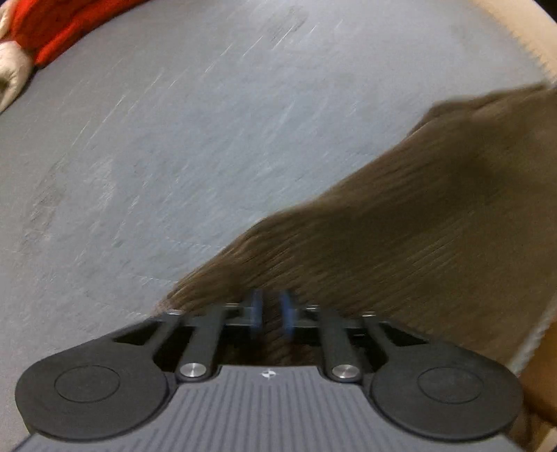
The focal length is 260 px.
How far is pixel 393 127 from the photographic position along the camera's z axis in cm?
23.5

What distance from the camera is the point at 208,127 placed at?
24.2 centimetres

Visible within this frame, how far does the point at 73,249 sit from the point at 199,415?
0.245m

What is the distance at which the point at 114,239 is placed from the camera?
20.8 centimetres

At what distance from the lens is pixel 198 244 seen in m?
0.205

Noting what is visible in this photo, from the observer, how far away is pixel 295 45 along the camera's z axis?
285 millimetres

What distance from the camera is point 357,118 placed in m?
0.239

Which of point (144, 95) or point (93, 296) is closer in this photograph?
point (93, 296)

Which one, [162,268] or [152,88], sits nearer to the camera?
[162,268]

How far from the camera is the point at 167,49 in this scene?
0.301 meters

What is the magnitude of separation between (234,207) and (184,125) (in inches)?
4.49

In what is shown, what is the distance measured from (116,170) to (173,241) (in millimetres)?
112

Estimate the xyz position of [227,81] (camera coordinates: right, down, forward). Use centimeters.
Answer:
(-5.6, -18.2, 26.4)

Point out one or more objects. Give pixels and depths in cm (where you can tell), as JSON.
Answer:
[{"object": "brown corduroy pants", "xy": [417, 216]}, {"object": "grey mat", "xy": [173, 156], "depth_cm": 23.3}]

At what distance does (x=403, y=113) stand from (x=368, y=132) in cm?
6.2

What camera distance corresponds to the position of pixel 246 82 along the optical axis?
261mm

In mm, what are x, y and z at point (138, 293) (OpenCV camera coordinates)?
(-114, 47, 193)

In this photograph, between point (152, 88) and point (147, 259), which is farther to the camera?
point (152, 88)
